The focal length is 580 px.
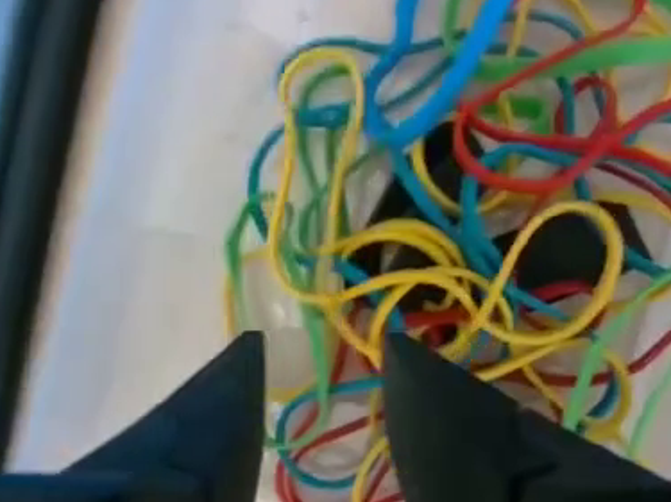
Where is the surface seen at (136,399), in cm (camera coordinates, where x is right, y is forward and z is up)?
(-6.6, 18.5, -4.9)

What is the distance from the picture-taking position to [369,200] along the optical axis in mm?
161

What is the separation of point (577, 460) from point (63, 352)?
6.81 inches

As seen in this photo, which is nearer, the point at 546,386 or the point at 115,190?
the point at 546,386

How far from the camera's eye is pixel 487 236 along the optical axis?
146mm

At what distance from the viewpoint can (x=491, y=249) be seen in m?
0.139

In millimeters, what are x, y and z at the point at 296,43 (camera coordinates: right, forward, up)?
(-13, 186, 66)

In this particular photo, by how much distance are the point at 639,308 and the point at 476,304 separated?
4.8cm

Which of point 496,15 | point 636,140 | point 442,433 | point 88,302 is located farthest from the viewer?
point 88,302

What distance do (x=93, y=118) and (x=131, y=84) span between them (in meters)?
0.018

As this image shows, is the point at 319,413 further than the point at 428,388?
Yes

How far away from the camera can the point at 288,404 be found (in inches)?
6.91

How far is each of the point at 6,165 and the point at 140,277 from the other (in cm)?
6.7

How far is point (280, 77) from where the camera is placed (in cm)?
18.1

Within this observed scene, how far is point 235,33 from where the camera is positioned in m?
0.189

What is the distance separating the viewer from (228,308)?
0.591 feet

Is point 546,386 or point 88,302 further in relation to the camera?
point 88,302

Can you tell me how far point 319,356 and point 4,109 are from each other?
143mm

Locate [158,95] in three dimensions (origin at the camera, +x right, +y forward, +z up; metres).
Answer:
(-0.060, 0.191, 0.053)

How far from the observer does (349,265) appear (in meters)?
0.146

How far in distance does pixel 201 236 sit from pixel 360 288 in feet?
0.221

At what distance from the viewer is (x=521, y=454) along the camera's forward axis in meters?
0.071

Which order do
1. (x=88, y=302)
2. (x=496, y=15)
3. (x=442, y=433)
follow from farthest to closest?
(x=88, y=302), (x=496, y=15), (x=442, y=433)
